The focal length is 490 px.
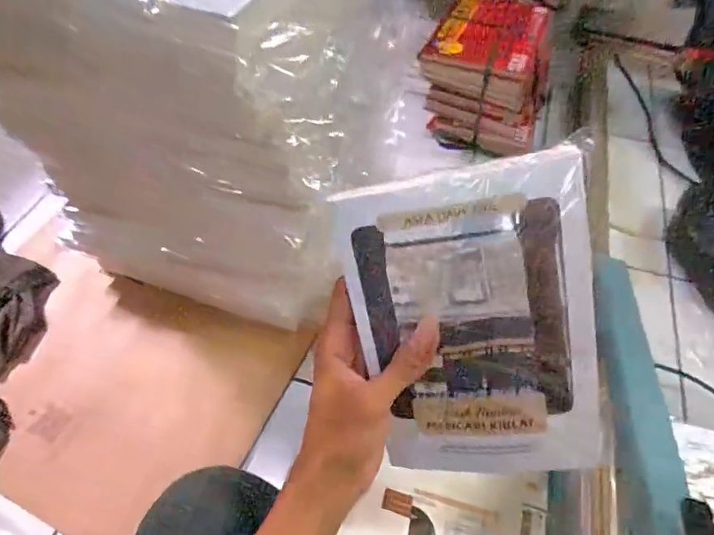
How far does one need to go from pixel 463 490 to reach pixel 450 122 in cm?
55.3

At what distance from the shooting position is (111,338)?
1.962ft

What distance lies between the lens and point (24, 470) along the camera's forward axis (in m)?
0.510

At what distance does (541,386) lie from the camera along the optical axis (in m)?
0.303

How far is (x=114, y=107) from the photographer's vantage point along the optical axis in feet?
1.685

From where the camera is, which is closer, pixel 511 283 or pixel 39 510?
pixel 511 283

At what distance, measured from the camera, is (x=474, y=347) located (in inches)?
11.85

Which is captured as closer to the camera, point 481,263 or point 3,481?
point 481,263

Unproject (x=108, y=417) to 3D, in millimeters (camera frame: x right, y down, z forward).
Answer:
(-280, 169, 557)

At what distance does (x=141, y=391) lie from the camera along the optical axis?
57.4 cm

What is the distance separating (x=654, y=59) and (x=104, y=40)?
0.908 metres

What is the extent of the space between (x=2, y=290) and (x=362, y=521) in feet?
1.632

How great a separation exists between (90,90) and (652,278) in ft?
2.372

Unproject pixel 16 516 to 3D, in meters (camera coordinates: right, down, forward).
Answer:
(-0.322, 0.236, 0.467)

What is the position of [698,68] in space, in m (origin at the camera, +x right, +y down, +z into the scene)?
(0.589, -0.342, 0.850)

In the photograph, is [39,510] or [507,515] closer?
[507,515]

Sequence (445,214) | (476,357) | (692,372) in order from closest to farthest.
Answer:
(445,214) → (476,357) → (692,372)

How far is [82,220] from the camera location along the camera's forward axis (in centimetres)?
57.8

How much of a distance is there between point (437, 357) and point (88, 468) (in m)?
0.441

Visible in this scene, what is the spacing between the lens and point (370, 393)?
0.326m

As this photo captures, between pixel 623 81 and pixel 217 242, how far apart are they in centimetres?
81.4

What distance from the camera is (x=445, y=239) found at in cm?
27.8

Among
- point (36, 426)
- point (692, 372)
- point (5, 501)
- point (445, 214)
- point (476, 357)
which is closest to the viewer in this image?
point (445, 214)
